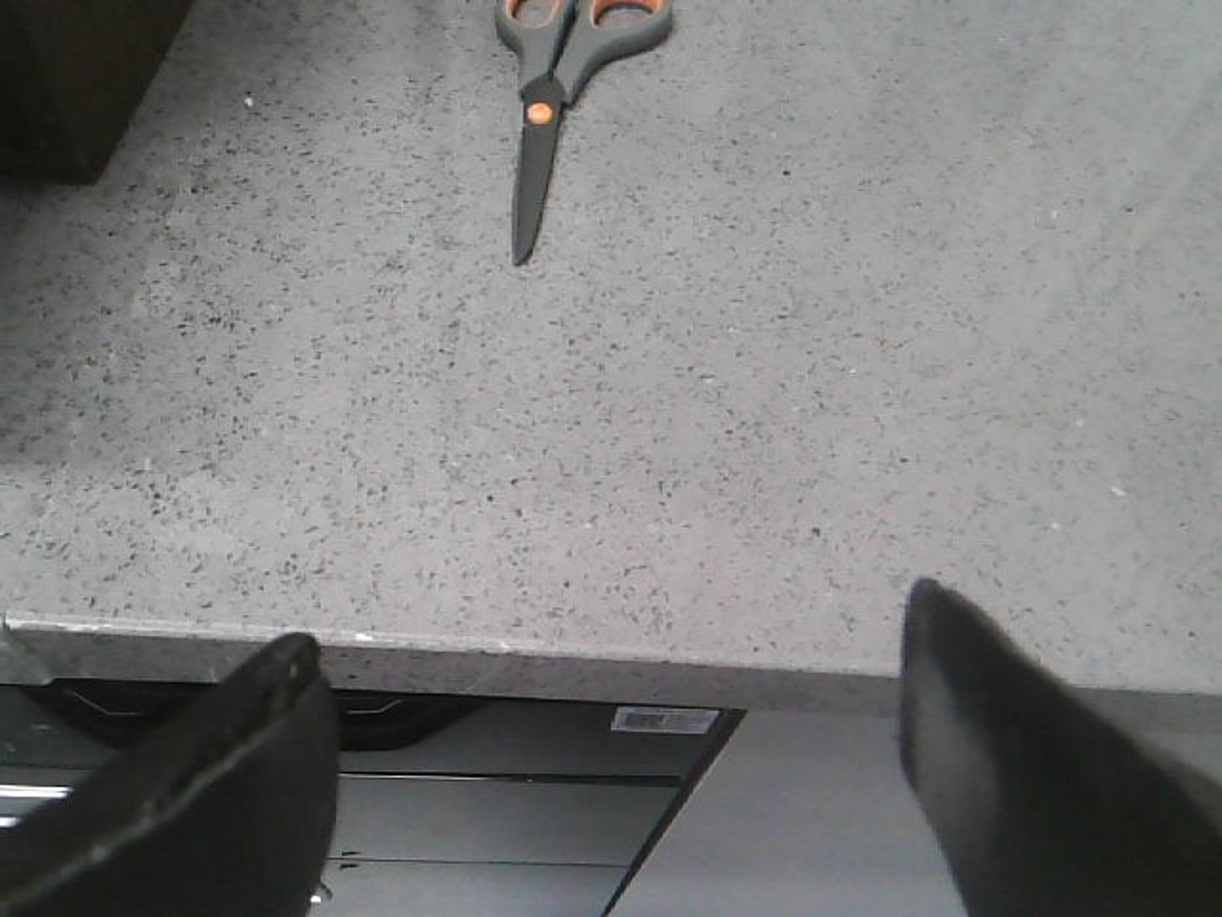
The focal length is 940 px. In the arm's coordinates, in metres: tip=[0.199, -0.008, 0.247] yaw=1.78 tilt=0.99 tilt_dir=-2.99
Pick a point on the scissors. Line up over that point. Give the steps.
Scissors: at (562, 48)
Spot straight below the gripper: (582, 908)
Error right in the image ≈ -0.011 m
Error up in the image ≈ 0.344 m
Image right, in the arm's axes = (cos(yaw), sin(yaw)) = (cos(1.78), sin(1.78)) = (-0.208, 0.978)
Image up, in the arm's axes = (-sin(yaw), cos(yaw)) = (-0.978, -0.208)
Move = error right · image right + error up · image up = -0.011 · (-0.208, 0.978) + 0.344 · (-0.978, -0.208) = (-0.334, -0.082) m
Target = tip + move = (0.199, -0.008) + (-0.334, -0.082) = (-0.135, -0.090) m
Distance to move = √((-0.334)² + (-0.082)²) = 0.344 m
Lined up already (within 0.02 m)? 0.344 ≥ 0.02, so no
